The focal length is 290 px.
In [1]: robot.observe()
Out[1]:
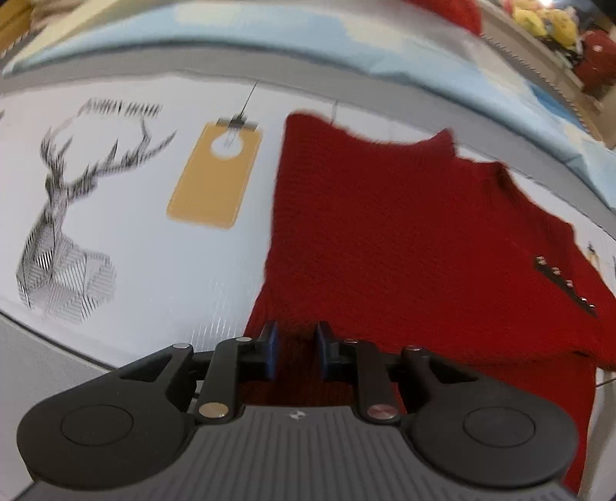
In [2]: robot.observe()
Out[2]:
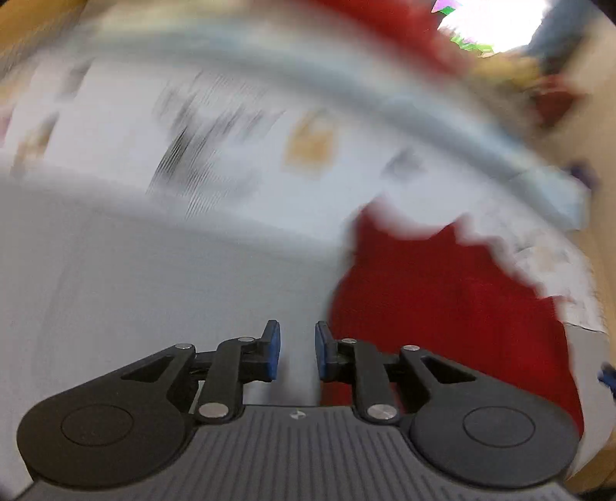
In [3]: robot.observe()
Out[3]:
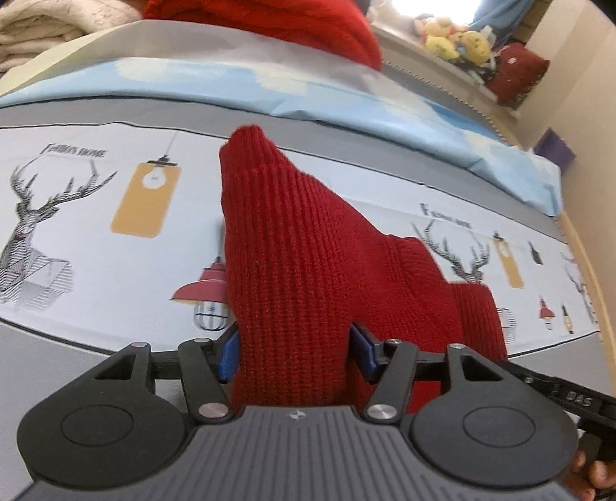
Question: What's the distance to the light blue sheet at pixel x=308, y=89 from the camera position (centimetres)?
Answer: 52.7 cm

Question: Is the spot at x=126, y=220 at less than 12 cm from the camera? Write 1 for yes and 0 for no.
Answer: 0

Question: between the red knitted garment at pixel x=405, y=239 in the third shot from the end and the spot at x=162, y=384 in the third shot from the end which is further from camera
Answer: the red knitted garment at pixel x=405, y=239 in the third shot from the end

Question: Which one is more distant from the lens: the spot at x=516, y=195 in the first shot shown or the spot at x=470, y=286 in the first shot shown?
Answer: the spot at x=516, y=195 in the first shot shown

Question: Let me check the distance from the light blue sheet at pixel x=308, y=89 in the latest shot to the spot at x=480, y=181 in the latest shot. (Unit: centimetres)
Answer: 46.8 cm

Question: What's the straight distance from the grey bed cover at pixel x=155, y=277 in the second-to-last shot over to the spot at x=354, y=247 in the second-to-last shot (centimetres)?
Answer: 22.1 cm

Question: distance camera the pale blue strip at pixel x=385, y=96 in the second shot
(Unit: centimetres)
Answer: 57.3 cm

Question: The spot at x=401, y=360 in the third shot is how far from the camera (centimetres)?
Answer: 8.8 cm

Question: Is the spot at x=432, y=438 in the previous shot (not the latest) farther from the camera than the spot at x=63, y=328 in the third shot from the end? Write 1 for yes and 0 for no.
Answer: 0

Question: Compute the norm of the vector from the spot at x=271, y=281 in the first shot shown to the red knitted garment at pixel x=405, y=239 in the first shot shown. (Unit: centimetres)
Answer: 10.7 cm

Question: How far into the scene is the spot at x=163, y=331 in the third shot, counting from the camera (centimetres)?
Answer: 23.2 cm

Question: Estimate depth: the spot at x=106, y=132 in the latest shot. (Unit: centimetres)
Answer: 33.3 cm

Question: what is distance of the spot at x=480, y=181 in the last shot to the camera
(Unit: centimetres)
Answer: 60.0 cm

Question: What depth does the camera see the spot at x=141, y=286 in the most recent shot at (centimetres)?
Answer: 24.5 cm

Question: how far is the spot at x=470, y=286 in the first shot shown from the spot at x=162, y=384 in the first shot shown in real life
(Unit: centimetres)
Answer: 22.8 cm

